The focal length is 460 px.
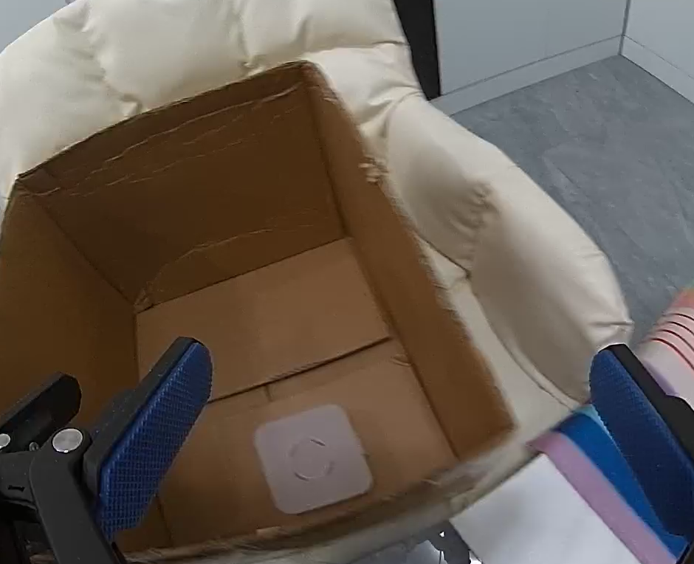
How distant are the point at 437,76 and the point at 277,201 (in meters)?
0.846

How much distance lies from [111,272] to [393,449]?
322 mm

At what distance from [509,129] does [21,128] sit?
111.7 centimetres

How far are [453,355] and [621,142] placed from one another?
1124 millimetres

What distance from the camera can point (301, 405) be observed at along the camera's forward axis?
0.393 meters

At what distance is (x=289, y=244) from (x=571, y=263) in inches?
11.09

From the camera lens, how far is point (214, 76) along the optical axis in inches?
18.22

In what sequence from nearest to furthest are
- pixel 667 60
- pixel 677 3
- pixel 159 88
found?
pixel 159 88 → pixel 677 3 → pixel 667 60

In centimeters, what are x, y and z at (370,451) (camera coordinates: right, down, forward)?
(1.6, 14.2, 36.2)

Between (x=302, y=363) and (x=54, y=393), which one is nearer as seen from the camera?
(x=54, y=393)

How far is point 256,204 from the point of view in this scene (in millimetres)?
424

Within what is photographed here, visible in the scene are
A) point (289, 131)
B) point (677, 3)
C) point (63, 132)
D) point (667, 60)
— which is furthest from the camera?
point (667, 60)

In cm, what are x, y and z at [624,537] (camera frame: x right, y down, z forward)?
(18.6, 19.2, 24.2)

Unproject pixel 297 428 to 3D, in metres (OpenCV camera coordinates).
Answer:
(-0.042, 0.119, 0.353)

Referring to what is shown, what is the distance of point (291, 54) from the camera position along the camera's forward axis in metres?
0.457

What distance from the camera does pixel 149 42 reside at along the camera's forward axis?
0.414m

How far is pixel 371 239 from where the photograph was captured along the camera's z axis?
328 mm

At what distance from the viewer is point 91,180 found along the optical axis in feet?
1.117

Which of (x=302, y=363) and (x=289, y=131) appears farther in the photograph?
(x=302, y=363)

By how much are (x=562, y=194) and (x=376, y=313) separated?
29.96 inches

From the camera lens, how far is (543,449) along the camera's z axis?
0.980ft

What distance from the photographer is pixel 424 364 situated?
31.2cm

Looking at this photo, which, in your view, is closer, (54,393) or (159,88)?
(54,393)
